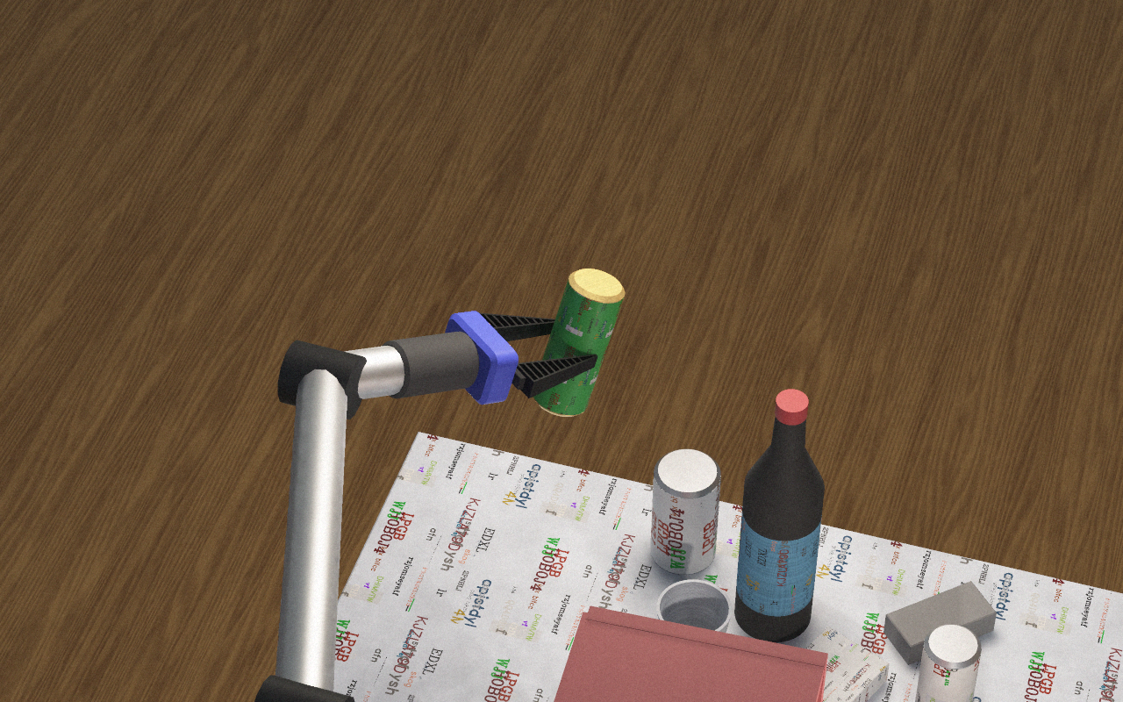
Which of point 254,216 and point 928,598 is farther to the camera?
point 254,216

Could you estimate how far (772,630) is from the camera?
2793 millimetres

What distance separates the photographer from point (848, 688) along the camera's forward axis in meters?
2.73

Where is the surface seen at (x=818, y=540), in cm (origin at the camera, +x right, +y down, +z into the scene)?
(24.6, 18.1, 273.6)

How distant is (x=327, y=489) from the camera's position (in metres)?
2.27

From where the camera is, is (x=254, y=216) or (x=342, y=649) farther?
(x=254, y=216)

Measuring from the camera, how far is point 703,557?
285.2 centimetres

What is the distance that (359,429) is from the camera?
4309 millimetres

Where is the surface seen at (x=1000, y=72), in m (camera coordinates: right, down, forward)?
(0.758, -0.481, 4.928)

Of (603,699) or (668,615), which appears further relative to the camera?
(668,615)

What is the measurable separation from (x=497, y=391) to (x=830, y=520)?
173.6 centimetres

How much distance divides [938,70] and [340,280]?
1136 mm

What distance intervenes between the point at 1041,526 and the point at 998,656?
141.2 cm

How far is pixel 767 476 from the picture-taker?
8.757 feet

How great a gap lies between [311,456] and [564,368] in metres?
0.33

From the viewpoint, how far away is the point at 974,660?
2623 millimetres

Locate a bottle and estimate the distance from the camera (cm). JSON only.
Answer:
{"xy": [780, 530], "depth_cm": 269.0}

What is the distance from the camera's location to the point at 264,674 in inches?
156.39
